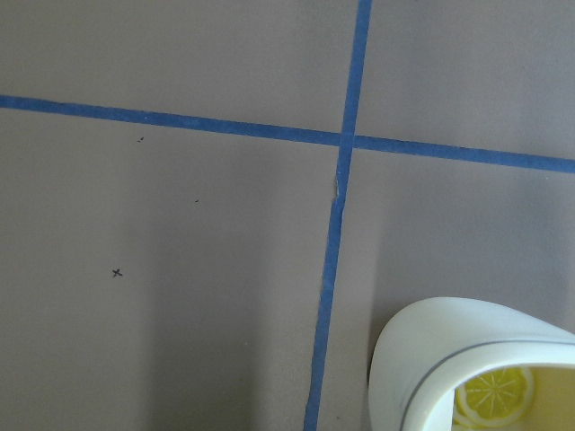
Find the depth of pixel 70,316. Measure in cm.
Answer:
I'd say 32.8 cm.
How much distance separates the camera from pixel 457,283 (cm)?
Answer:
Estimated at 31.7 cm.
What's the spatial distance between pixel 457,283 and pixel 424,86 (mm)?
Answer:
Straight line: 151 mm.
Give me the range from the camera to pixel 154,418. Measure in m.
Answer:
Its depth is about 0.327 m.
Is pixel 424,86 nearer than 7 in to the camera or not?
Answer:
No.
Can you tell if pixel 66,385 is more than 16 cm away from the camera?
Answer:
Yes.
